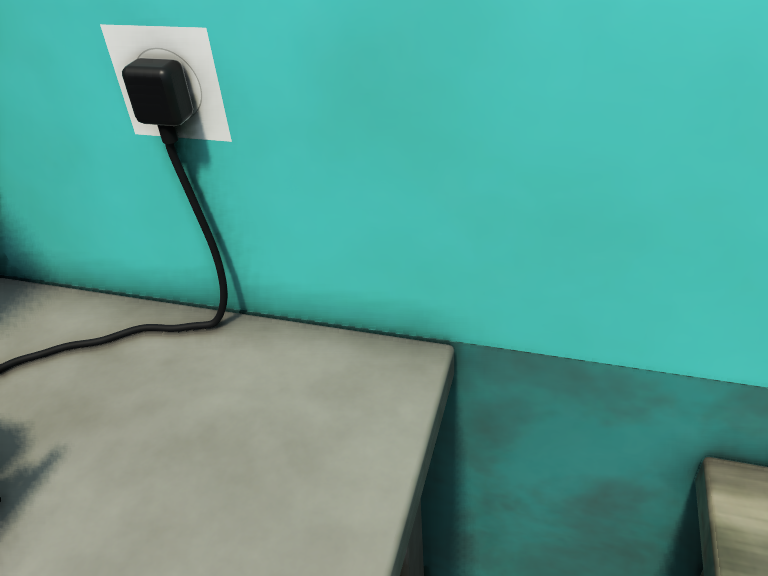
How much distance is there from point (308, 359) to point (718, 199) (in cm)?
30.7

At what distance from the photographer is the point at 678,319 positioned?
452 mm

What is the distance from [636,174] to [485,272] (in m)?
0.124

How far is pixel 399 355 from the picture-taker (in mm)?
515

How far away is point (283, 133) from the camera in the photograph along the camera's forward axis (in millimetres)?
446

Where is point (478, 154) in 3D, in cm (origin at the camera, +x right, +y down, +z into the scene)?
(6.0, -8.4, 41.6)

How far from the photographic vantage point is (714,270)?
1.383ft

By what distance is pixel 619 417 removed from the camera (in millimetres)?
524

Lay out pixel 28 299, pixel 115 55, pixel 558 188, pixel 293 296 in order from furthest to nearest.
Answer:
1. pixel 28 299
2. pixel 293 296
3. pixel 115 55
4. pixel 558 188

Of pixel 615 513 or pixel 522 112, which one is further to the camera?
pixel 615 513

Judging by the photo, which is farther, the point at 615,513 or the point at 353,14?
the point at 615,513

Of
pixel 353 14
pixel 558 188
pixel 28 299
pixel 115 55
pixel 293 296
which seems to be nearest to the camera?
pixel 353 14

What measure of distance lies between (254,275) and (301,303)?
45 mm

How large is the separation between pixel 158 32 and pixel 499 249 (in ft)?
0.874

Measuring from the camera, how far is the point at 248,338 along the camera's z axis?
1.773 feet

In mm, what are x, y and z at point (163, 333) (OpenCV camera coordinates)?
(-185, 38, 552)

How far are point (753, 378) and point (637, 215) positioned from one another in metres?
0.160

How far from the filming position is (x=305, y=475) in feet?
1.422

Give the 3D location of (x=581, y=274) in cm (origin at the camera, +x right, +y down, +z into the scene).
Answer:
(13.5, -0.9, 45.1)

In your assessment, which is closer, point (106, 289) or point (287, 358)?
point (287, 358)

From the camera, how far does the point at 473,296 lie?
0.490 m

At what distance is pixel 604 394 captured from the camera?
51.3 centimetres

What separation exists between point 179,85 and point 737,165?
1.133 ft
